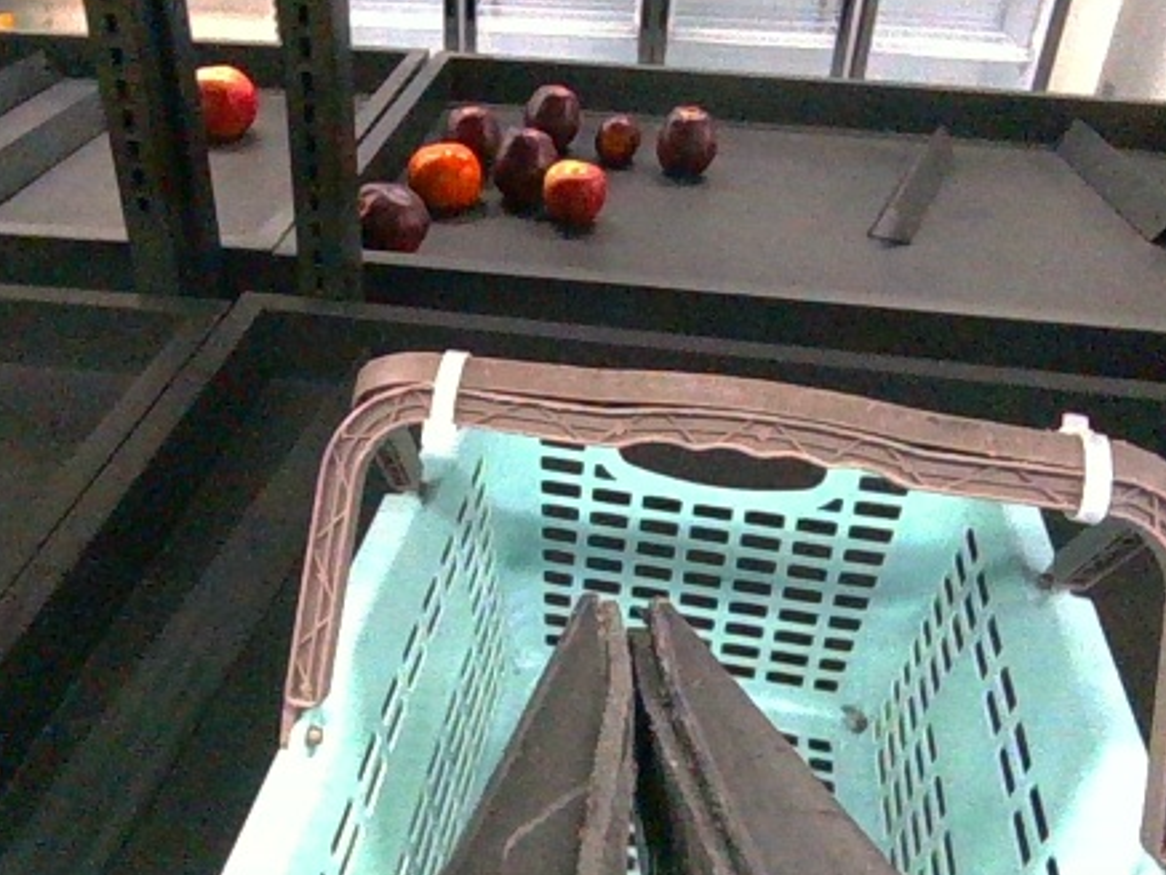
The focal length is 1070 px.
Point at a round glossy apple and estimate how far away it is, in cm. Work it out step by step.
Position in the image: (574, 188)
Endpoints: (576, 161), (576, 228)
Size in pixels = 228 - 161 = 67 px
Real size ≈ 7.5 cm
Depth = focal length × real size / size in pixels = 1070 × 7.5 / 67 = 119.8 cm
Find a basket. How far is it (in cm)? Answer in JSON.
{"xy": [884, 604], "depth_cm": 57.2}
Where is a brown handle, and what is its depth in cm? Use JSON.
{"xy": [558, 404], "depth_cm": 35.0}
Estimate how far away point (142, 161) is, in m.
0.87
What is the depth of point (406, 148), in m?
1.40
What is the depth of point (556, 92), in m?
1.42
